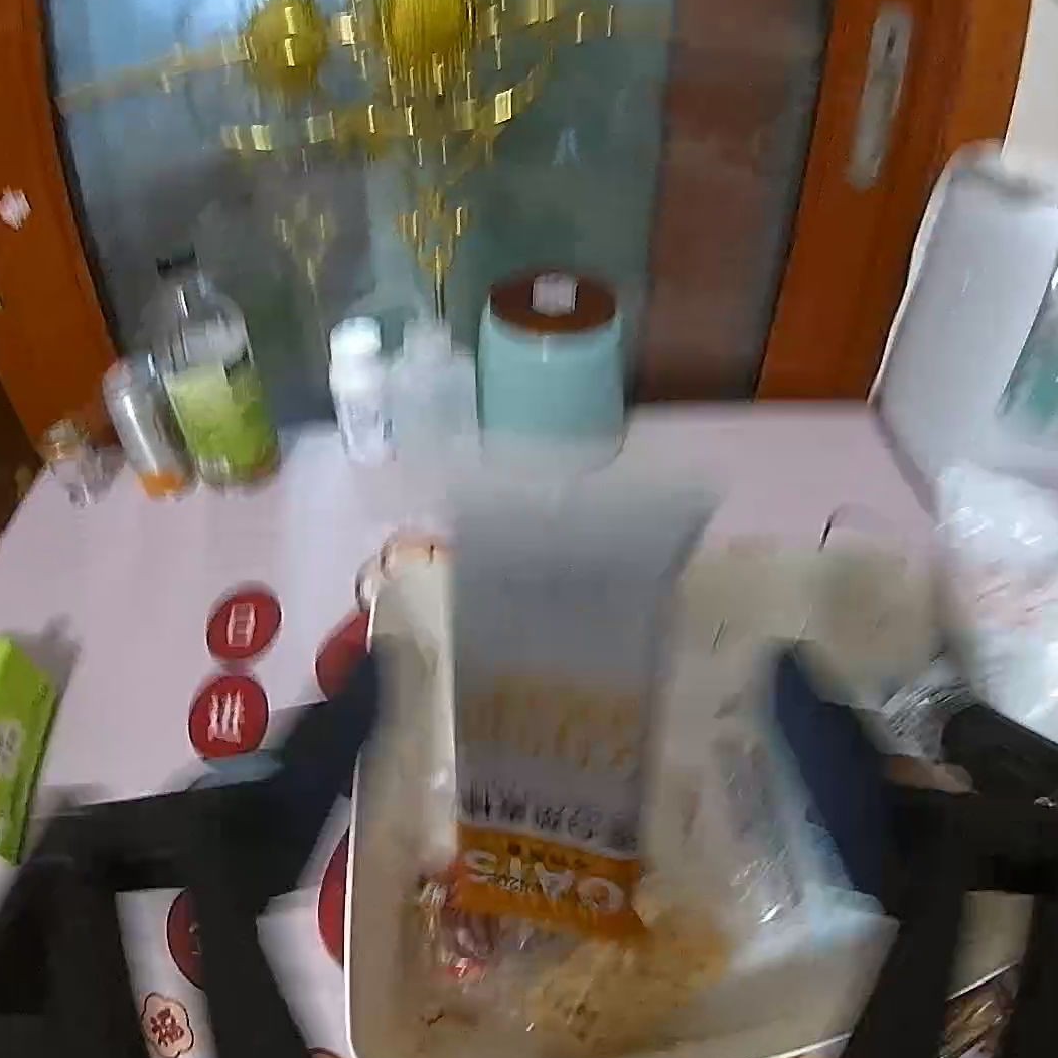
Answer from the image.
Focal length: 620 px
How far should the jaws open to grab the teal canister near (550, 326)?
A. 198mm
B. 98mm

B. 98mm

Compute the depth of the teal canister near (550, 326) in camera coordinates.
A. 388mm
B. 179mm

A. 388mm

